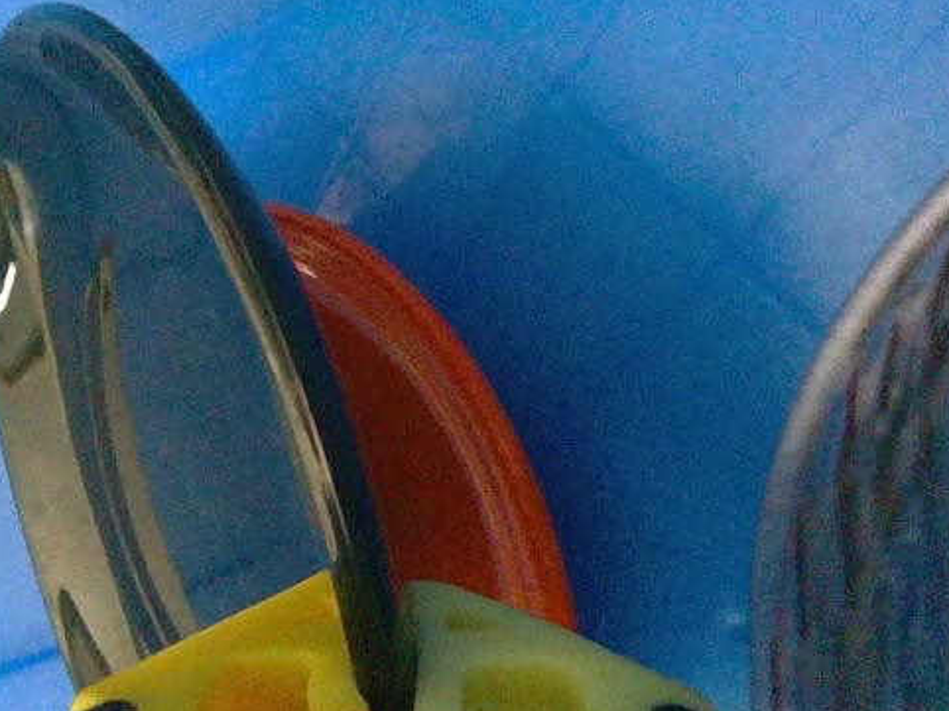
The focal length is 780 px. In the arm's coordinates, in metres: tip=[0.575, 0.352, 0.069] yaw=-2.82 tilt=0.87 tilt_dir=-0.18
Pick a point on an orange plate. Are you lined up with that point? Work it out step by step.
Orange plate: at (463, 518)
Spot straight below the gripper: (515, 567)
Error right in the picture: about -0.010 m
Error up in the picture: about 0.005 m
Picture right, in the arm's axes = (cos(yaw), sin(yaw)) = (cos(-2.82), sin(-2.82)) = (-0.949, -0.316)
Picture up, in the arm's axes = (-sin(yaw), cos(yaw)) = (0.316, -0.949)
Move = error right * picture right + error up * picture up = -0.010 * (-0.949, -0.316) + 0.005 * (0.316, -0.949) = (0.011, -0.002) m
Goal = tip + move = (0.575, 0.352) + (0.011, -0.002) = (0.586, 0.350) m
Length of the move = sqrt(0.011^2 + (-0.002)^2) = 0.011 m
Lined up (within 0.02 m)? 0.011 < 0.02, so yes
